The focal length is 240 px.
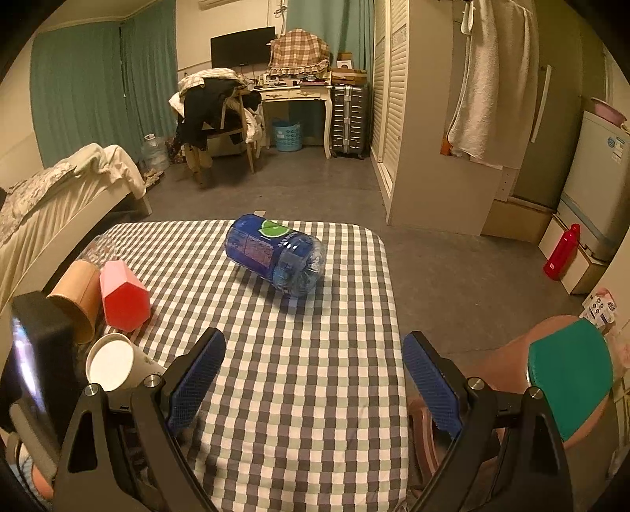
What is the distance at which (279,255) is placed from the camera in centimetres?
24.3

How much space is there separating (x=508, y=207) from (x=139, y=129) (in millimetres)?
4268

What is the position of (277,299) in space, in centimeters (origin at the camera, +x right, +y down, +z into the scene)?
(-4.3, 4.0, 27.8)

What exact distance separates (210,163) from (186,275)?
1911 millimetres

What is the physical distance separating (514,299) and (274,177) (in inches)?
72.06

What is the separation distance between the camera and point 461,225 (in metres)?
1.21

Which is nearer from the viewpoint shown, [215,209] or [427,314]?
[427,314]

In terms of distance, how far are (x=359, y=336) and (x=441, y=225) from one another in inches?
48.91

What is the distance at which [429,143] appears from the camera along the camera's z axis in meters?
0.94

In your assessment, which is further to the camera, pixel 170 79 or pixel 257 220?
pixel 170 79

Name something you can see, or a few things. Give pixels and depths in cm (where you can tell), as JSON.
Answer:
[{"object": "blue plastic bottle", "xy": [276, 254], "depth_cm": 24.4}, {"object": "green seat", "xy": [567, 378]}, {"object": "checked tablecloth", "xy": [299, 394], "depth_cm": 19.4}]

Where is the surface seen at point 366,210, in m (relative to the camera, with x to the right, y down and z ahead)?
(0.317, -0.327, 1.438)

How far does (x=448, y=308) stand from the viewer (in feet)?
2.95

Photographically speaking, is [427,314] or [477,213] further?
[477,213]

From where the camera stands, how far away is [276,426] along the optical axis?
17.0cm

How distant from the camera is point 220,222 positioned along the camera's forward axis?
0.40 m

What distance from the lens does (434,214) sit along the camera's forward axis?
1.20 meters

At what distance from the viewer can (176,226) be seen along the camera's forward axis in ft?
1.30
